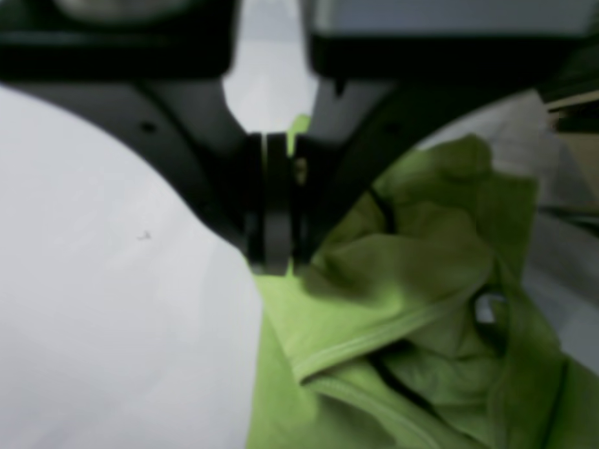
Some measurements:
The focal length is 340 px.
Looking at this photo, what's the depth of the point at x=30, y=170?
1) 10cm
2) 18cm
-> 2
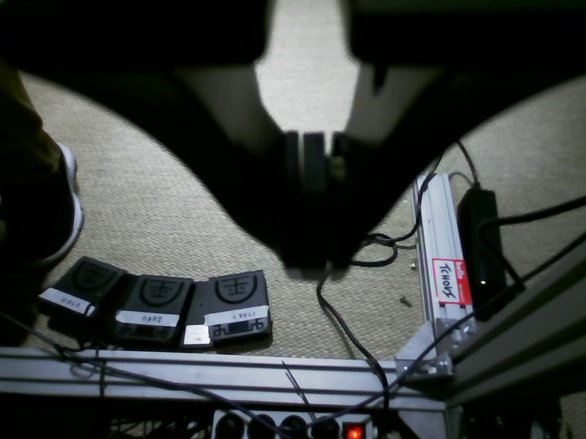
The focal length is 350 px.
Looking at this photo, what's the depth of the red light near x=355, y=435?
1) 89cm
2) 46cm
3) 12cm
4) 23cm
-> 2
